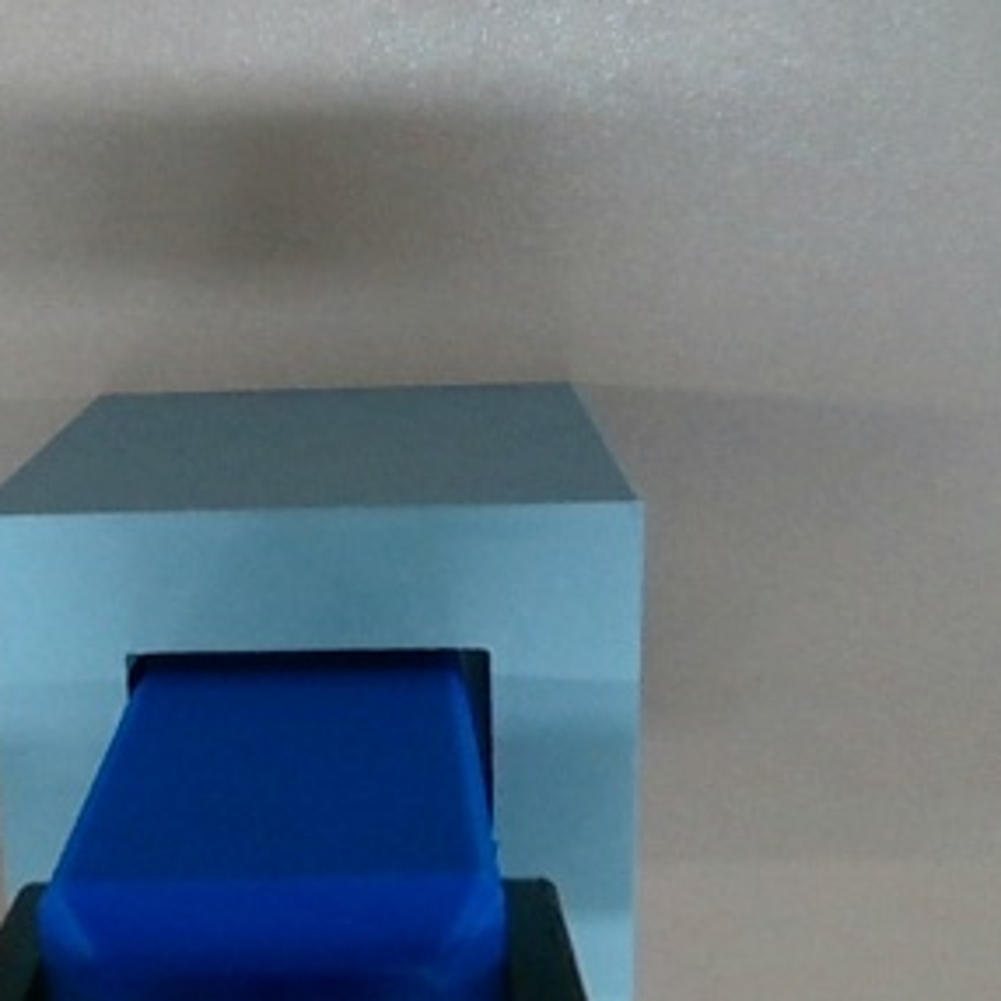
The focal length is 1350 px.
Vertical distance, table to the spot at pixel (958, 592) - 0 cm
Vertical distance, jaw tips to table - 11 cm
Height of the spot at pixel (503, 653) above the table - 8 cm
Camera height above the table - 25 cm
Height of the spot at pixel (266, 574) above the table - 8 cm
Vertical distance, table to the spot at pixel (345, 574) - 8 cm
